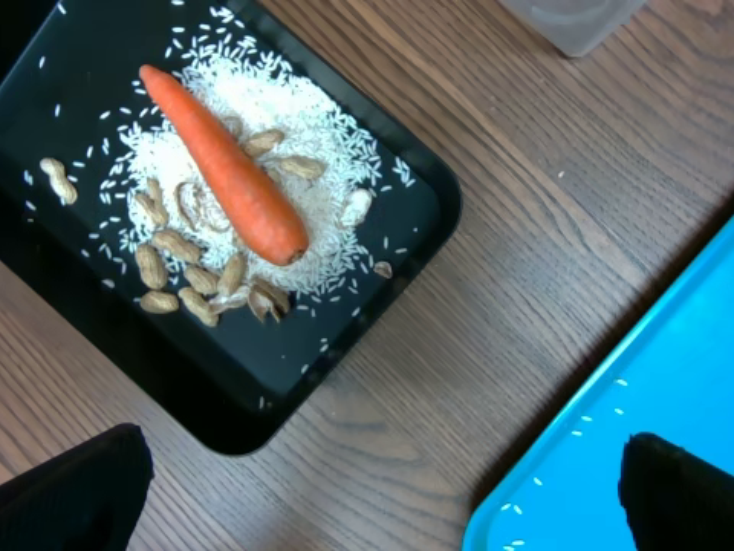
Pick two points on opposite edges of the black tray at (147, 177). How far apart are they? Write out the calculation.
Physical size: about 18.9 cm
Opposite edges: (43, 294), (283, 27)
Apparent size = sqrt((283 - 43)^2 + (294 - 27)^2) = 359 px
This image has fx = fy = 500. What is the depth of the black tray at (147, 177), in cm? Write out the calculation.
Distance = focal length * physical size / apparent size = 500 * 18.9 / 359 = 26.3 cm
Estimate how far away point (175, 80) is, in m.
0.264
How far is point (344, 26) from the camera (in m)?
0.265
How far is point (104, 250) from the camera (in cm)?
28.5
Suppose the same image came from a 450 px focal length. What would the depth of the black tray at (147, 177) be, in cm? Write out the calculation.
Distance = focal length * physical size / apparent size = 450 * 18.9 / 359 = 23.7 cm
